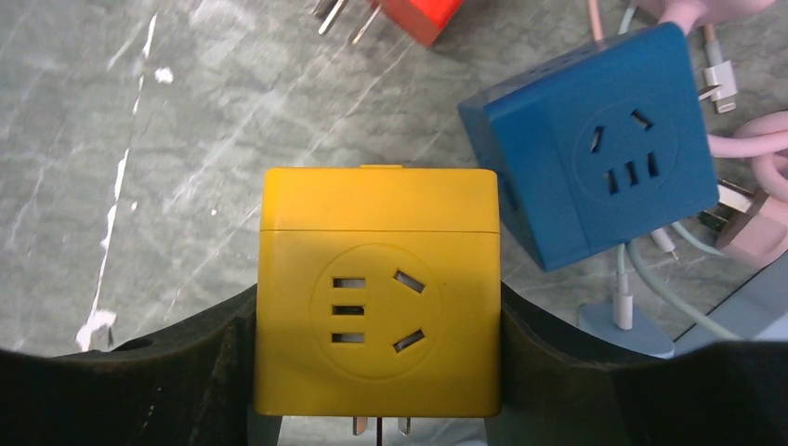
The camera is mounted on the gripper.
Measured side to side, is the yellow cube plug larger than 12 centimetres?

no

What's the distance to the yellow cube plug from the camera position? Answer in a sentence.

The yellow cube plug sits about 10.0 centimetres away.

